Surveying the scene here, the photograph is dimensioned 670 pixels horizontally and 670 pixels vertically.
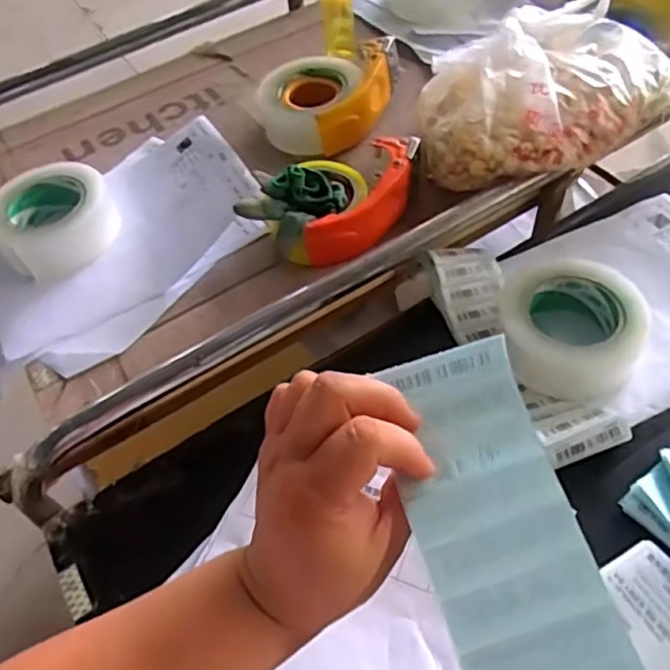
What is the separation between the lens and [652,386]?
1.809 ft

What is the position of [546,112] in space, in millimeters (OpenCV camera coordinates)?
(200, -211, 600)

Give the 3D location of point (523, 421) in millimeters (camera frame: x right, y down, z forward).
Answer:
(92, 42, 307)

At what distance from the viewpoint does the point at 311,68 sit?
0.753 meters

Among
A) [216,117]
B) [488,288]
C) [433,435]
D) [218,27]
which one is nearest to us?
[433,435]

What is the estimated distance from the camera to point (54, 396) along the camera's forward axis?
1.840ft

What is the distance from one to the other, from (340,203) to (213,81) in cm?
36.7

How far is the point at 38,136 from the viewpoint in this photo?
0.837 metres

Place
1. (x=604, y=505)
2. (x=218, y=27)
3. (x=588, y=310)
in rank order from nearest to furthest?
(x=604, y=505), (x=588, y=310), (x=218, y=27)

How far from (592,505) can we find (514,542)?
255 millimetres

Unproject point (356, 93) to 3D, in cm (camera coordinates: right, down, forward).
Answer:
(2.4, -27.1, 70.9)

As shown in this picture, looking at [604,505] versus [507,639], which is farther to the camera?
[604,505]

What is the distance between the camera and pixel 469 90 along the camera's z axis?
65.3 cm

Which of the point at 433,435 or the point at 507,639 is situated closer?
the point at 507,639

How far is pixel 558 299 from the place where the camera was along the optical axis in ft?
1.843

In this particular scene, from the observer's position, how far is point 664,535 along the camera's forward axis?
47.1cm

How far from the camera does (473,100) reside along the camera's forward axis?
64.0cm

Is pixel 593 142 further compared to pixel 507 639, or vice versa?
pixel 593 142

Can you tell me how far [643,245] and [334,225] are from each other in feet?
1.039

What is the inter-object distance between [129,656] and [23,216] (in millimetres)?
538

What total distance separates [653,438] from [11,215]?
657 millimetres

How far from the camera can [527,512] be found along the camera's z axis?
0.943 ft

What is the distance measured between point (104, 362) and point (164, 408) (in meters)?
0.072
